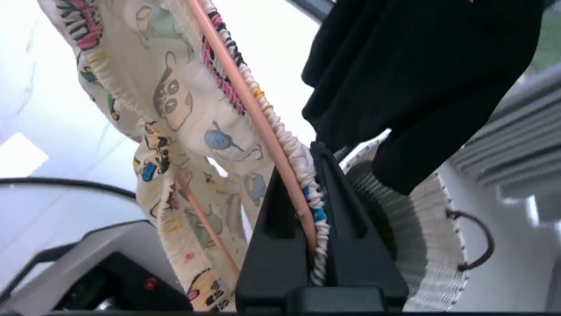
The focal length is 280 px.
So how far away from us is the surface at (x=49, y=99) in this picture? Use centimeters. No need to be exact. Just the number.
105

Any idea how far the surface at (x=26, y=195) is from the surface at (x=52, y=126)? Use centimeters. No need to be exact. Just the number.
26

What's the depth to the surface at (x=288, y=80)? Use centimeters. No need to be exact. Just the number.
120

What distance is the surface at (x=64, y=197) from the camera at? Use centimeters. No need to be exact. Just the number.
97

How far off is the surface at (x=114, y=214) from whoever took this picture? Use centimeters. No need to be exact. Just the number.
98

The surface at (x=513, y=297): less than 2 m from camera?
yes

